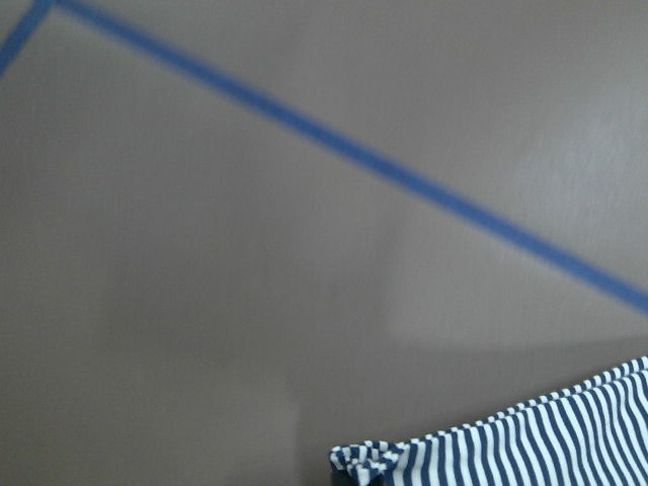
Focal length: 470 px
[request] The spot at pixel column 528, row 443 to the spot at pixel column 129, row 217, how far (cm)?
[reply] approx. 21.2 cm
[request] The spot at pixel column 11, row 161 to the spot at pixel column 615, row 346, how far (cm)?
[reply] approx. 30.3 cm
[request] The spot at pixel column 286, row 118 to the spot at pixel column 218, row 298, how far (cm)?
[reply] approx. 9.6 cm
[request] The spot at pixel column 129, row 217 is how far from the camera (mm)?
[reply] approx. 225 mm
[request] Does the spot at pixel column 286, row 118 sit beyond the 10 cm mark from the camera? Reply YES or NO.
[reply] YES
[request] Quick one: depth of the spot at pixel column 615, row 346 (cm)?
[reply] approx. 22.4 cm
